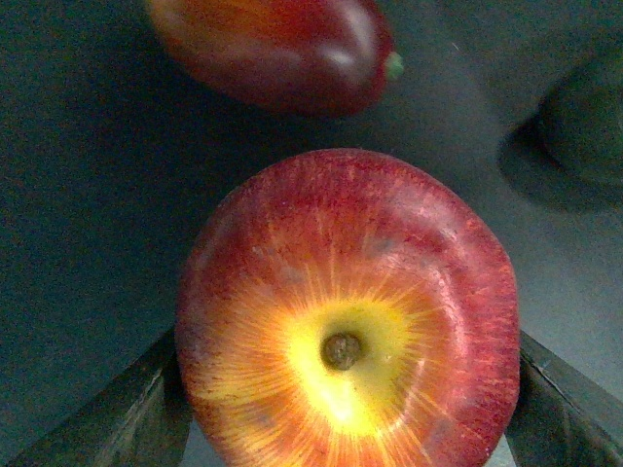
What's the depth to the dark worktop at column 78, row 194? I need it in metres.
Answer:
~0.18 m
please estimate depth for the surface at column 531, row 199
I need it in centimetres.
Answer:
~17 cm
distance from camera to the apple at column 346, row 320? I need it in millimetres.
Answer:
~68 mm
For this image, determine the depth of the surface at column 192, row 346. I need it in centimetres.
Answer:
~7 cm
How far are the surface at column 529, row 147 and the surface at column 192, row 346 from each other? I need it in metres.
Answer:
~0.17 m
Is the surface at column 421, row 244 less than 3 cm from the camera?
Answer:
nope
